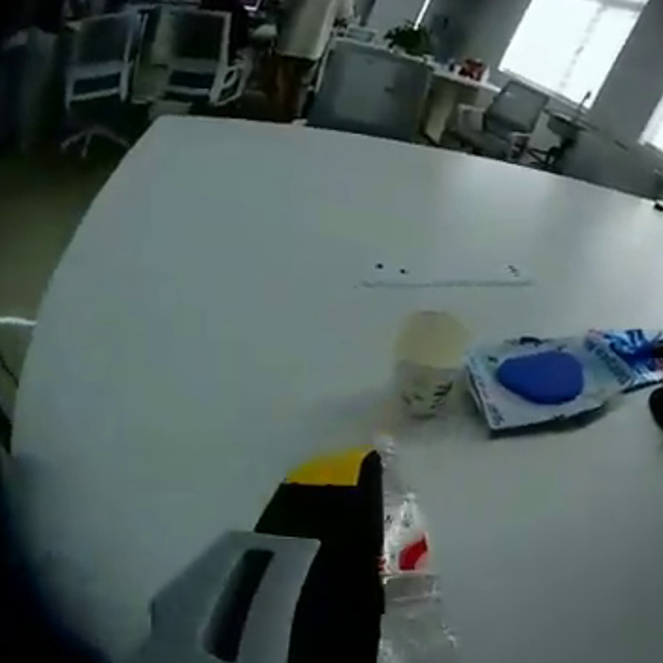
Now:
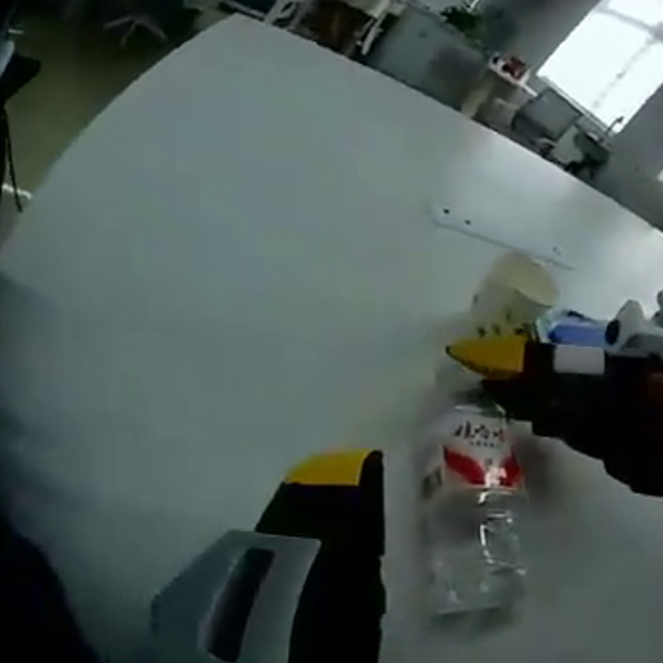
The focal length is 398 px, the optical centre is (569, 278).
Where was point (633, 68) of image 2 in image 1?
[590, 40]
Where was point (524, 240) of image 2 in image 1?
[471, 268]
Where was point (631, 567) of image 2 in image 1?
[596, 611]
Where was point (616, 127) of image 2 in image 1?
[587, 102]
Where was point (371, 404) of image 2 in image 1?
hidden
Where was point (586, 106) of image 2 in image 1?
[553, 88]
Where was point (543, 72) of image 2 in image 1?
[503, 66]
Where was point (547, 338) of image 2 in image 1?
[490, 379]
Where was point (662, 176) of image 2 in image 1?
[642, 139]
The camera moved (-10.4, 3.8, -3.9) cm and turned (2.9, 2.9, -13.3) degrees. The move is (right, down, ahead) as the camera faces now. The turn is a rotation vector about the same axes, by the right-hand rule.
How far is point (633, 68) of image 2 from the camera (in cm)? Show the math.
Same point in image 1: (590, 40)
Lens distortion: too large to triangulate
Estimated depth ≈ 349.0 cm
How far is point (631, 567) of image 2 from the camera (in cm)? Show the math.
Same point in image 1: (596, 611)
Lens distortion: too large to triangulate
Estimated depth ≈ 25.8 cm
